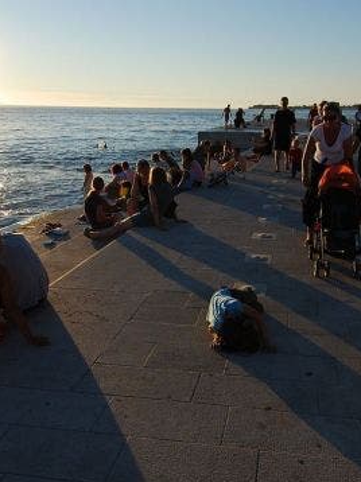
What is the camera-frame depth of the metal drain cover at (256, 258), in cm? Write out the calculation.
Edge pixels: (245, 256), (271, 259)
Physical size parallel to the image plane: about 37.2 cm
Apparent size = sqrt((271 - 245)^2 + (259 - 256)^2) = 26 px
Focal length: about 460 px
Distance = focal length * physical size / apparent size = 460 * 37.2 / 26 = 658.2 cm
